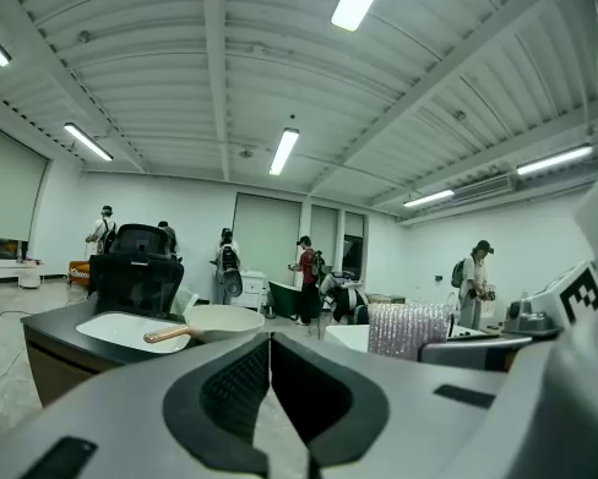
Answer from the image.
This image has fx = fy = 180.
If you measured from the camera, how much farther would the point at 287,94 be than the point at 169,333? Answer in meters. -> ~1.40 m
Give the depth of the point at 205,186 relative to the camera. Answer in meters. -> ~3.65 m
Find the distance between the point at 124,164 and the point at 374,93. Answer in meters. -> ~4.73 m
Compare the point at 155,110 with the point at 124,164: which one is closer to the camera? -> the point at 155,110
I'm trying to figure out if the point at 206,202 or the point at 374,93 is closer to the camera. Which? -> the point at 374,93
Please determine how far apart the point at 206,202 and the point at 287,94 are. Answer in meters. -> ~2.80 m
